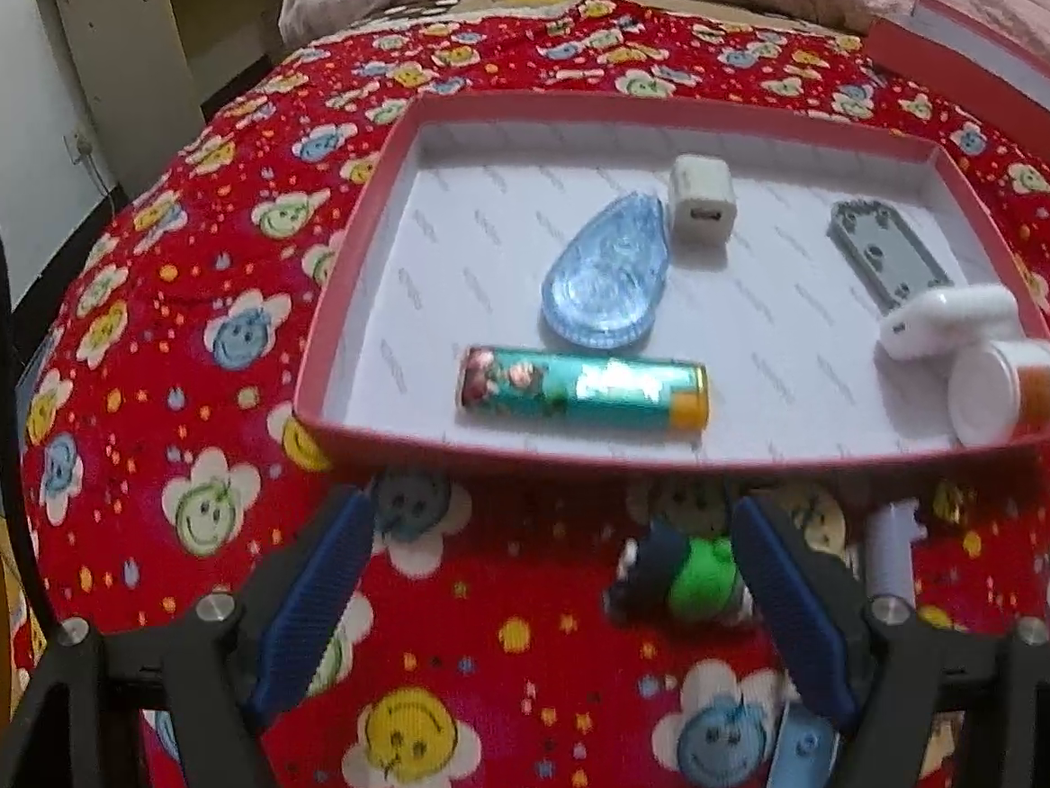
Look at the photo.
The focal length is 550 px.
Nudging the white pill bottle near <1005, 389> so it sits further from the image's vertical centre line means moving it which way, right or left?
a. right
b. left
a.

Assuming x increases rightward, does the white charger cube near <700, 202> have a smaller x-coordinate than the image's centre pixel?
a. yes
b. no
b.

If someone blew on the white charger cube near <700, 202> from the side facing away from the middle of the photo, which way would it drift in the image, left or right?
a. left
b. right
a.

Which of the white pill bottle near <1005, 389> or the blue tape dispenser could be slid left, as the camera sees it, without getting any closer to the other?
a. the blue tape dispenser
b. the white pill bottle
a.

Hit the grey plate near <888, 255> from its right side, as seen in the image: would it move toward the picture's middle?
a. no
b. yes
b.

